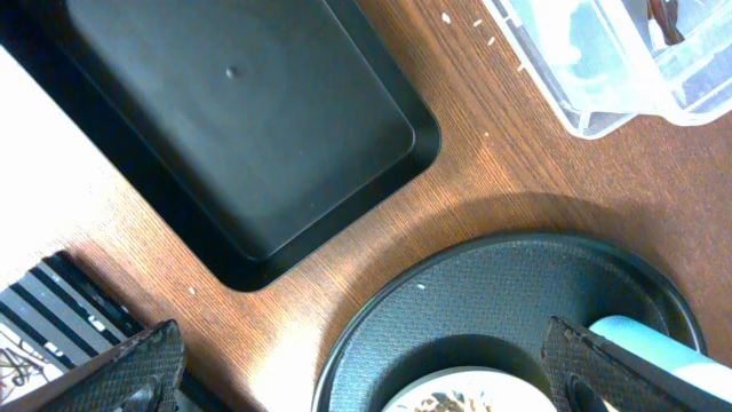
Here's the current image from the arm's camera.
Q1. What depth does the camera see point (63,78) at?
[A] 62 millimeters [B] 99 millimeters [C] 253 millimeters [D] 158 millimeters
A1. C

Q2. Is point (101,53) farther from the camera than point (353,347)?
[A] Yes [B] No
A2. B

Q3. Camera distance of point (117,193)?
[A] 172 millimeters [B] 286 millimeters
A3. B

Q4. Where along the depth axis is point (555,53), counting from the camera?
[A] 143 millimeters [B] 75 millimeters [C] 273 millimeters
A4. C

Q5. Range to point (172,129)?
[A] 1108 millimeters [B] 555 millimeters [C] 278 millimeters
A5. C

